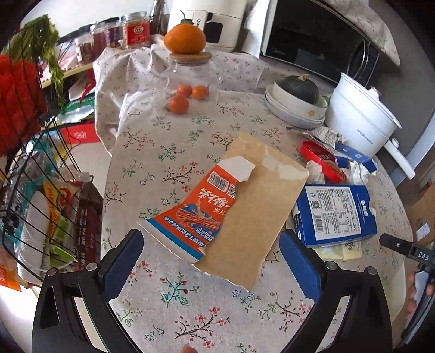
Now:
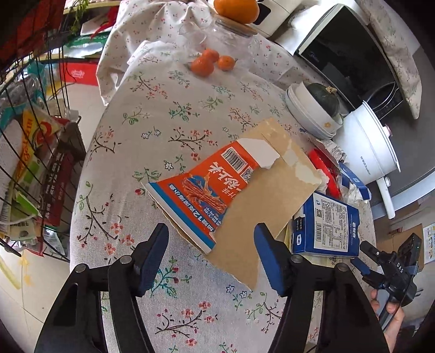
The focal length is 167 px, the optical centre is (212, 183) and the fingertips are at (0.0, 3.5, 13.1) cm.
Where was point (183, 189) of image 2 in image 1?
[176, 218]
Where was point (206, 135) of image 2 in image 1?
[193, 167]
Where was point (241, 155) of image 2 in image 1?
[222, 176]
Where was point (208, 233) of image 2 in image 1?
[197, 248]
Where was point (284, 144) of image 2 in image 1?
[261, 152]
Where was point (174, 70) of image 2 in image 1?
[156, 116]
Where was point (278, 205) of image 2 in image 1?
[270, 209]
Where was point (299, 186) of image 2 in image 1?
[287, 186]
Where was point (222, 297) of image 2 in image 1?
[230, 301]
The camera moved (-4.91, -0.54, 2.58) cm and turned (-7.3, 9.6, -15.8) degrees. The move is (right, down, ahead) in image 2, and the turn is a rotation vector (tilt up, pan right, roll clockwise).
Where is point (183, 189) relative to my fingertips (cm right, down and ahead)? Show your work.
In image 1: (176, 218)
Lens distortion: small
With the camera's turn undone = (176, 218) rotated by (7.3, -9.6, 15.8) degrees = (141, 182)
Parallax in x = 141 - 183 = -42 px
Pixels from centre = 141 - 212 = -71 px
Depth = (focal length * move right - pixels from centre * move ahead) / parallax = (167 * (-4.91) - (-71) * 2.58) / (-42) = (-819.97 - (-183.18)) / (-42) = -636.79 / (-42) = 15.2 cm
Right of the camera = (x - centre x) * depth / focal length = (183 - 212) * 15.2 / 167 = -2.6 cm
Down from the camera = (y - centre y) * depth / focal length = (189 - 183) * 15.2 / 167 = 0.5 cm
From the fingertips = (right, down, depth) - fingertips = (-2.6, 0.5, 15.2) - (0.0, 3.5, 13.1) = (-2.6, -3.0, 2.1) cm
Is that point where the fingertips would close? no
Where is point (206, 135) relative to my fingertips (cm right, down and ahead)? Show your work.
In image 1: (193, 167)
Lens distortion: small
With the camera's turn undone = (193, 167) rotated by (7.3, -9.6, 15.8) degrees = (172, 136)
Parallax in x = 172 - 206 = -34 px
Pixels from centre = 172 - 212 = -40 px
Depth = (focal length * move right - pixels from centre * move ahead) / parallax = (167 * (-4.91) - (-40) * 2.58) / (-34) = (-819.97 - (-103.2)) / (-34) = -716.77 / (-34) = 21.1 cm
Right of the camera: about -0.8 cm
Down from the camera: about -6.3 cm
From the fingertips = (right, down, depth) - fingertips = (-0.8, -6.3, 21.1) - (0.0, 3.5, 13.1) = (-0.8, -9.8, 8.0) cm
Is that point where the fingertips would close? no
